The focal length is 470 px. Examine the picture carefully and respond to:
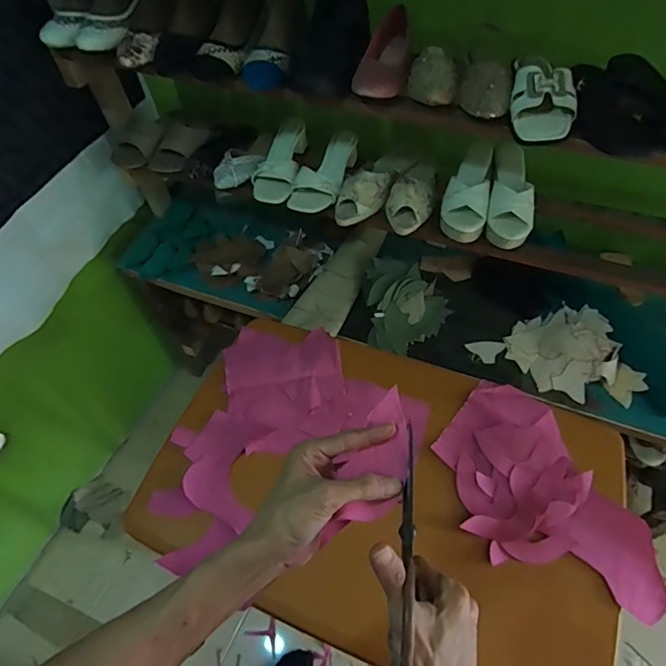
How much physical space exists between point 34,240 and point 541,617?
3.904 ft

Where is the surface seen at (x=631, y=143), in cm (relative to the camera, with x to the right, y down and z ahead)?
(42.6, -27.1, 67.4)

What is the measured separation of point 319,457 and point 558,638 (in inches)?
19.19

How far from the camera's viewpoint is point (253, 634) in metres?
1.267

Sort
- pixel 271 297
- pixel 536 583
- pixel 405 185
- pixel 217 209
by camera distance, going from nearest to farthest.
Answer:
1. pixel 536 583
2. pixel 405 185
3. pixel 271 297
4. pixel 217 209

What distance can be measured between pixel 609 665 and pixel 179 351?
1.342 m

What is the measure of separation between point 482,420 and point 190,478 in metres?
0.505

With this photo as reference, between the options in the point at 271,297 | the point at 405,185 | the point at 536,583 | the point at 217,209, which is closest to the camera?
the point at 536,583

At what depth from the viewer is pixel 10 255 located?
39.58 inches

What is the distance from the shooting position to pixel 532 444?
0.790 m

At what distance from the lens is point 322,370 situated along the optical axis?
35.18 inches

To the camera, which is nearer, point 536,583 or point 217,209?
point 536,583

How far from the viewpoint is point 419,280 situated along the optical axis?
107.5 cm

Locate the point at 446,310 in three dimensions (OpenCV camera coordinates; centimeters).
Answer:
(26.0, -5.1, 108.0)

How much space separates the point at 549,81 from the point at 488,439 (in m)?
0.558

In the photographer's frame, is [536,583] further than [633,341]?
No

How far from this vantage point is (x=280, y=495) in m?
0.405

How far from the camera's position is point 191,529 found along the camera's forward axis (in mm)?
756

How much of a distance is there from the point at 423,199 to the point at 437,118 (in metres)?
0.182

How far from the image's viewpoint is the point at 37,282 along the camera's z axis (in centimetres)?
109.1

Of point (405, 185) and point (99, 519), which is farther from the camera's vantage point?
point (99, 519)

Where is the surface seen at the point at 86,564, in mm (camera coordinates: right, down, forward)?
(-747, 700, 1427)

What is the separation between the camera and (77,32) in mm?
816
